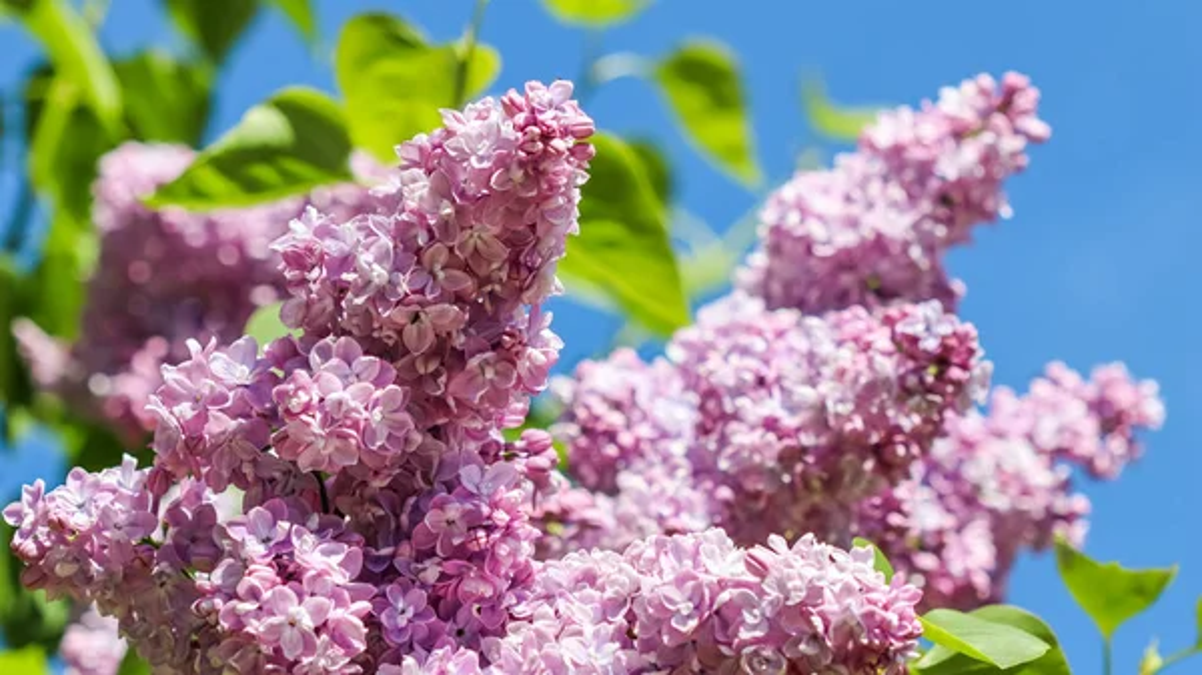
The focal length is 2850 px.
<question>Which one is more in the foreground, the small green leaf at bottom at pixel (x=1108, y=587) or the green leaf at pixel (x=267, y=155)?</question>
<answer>The small green leaf at bottom.</answer>
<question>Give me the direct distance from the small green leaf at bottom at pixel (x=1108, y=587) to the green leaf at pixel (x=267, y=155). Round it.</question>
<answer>11 inches.</answer>
